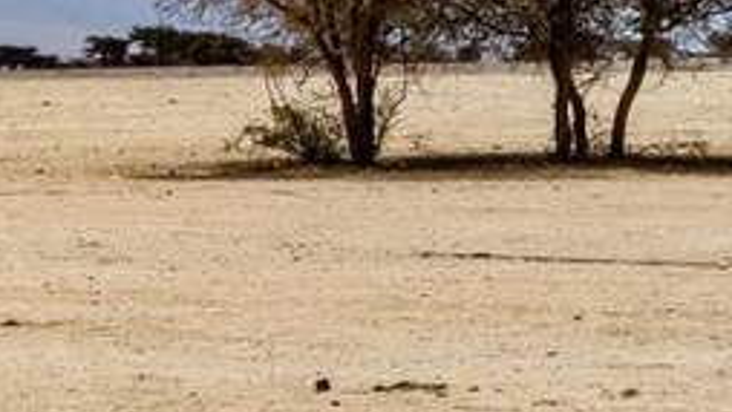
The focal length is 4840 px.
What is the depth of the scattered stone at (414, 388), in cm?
1982.8
